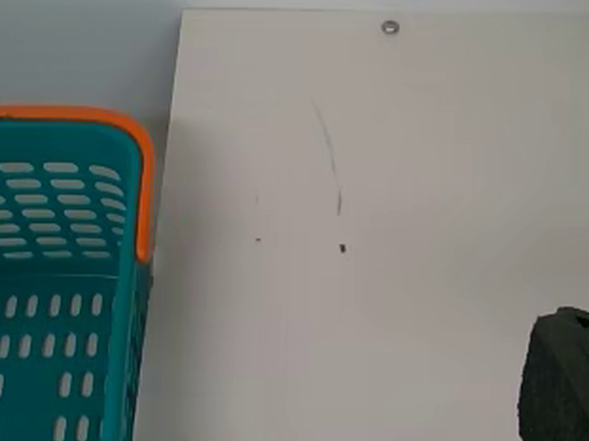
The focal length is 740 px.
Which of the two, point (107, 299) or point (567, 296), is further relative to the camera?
point (107, 299)

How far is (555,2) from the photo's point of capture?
0.600 metres

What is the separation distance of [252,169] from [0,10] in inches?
10.23

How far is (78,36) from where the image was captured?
0.637m

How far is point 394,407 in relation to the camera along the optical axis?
0.446 m

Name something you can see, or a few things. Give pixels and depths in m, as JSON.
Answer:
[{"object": "teal basket", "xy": [141, 201], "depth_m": 0.446}]

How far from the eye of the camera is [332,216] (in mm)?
515

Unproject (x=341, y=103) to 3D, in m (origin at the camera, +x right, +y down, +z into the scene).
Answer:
(0.036, -0.088, 0.563)

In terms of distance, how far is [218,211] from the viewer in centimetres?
51.7

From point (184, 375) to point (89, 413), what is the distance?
6.49 inches

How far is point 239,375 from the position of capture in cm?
45.7

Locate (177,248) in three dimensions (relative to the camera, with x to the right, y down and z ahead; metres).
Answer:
(-0.079, 0.020, 0.502)

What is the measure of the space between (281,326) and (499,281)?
14.8 centimetres

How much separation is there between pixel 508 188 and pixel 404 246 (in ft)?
0.299

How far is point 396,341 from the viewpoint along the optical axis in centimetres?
46.8

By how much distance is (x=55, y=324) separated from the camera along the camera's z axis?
62.2 centimetres

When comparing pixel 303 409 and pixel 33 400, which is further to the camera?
pixel 33 400
